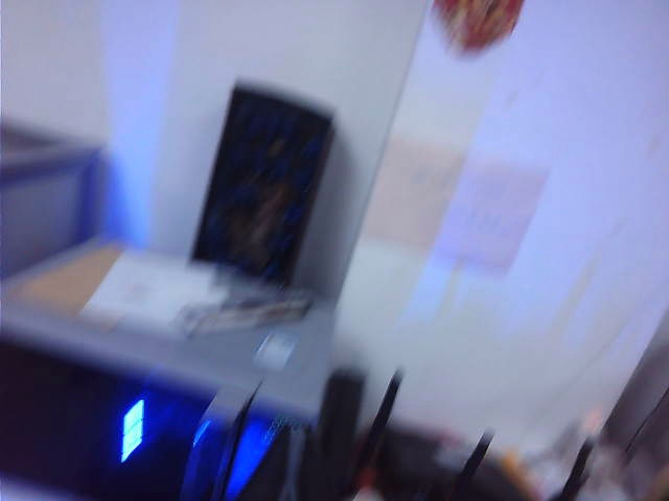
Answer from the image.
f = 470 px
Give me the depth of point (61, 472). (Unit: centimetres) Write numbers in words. Sixty-one centimetres
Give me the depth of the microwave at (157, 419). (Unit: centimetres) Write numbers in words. Fifty-seven centimetres
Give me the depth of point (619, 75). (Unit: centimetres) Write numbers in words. Eighty centimetres
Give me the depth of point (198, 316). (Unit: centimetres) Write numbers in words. Sixty-six centimetres
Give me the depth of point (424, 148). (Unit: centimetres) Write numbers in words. Eighty-six centimetres
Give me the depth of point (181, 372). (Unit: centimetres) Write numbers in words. Fifty-six centimetres
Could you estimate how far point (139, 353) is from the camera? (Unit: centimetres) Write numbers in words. Fifty-seven centimetres
